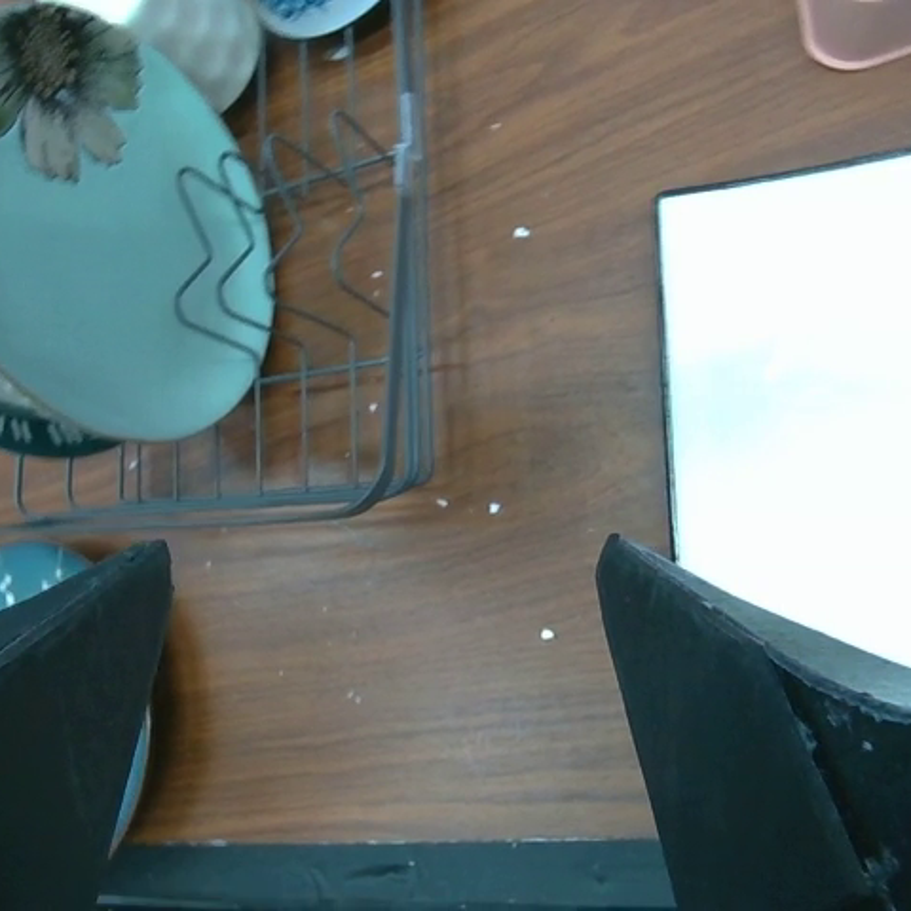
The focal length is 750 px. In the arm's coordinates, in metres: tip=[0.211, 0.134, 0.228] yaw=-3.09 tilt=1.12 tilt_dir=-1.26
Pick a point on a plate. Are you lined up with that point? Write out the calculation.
Plate: pixel (122, 312)
Going straight down, the gripper lands at: (612, 580)
Offset right in the image ~ -0.194 m
Offset up in the image ~ 0.123 m
Image right, in the arm's axes = (cos(yaw), sin(yaw)) = (cos(-3.09), sin(-3.09)) = (-0.999, -0.052)
Image up, in the arm's axes = (-sin(yaw), cos(yaw)) = (0.052, -0.999)
Move = offset right * image right + offset up * image up = -0.194 * (-0.999, -0.052) + 0.123 * (0.052, -0.999) = (0.200, -0.113) m
New position = tip + move = (0.211, 0.134) + (0.200, -0.113) = (0.411, 0.021) m
Length of the move = sqrt(0.200**2 + (-0.113)**2) = 0.230 m
Lined up (within 0.02 m)? 0.230 >= 0.02, so no
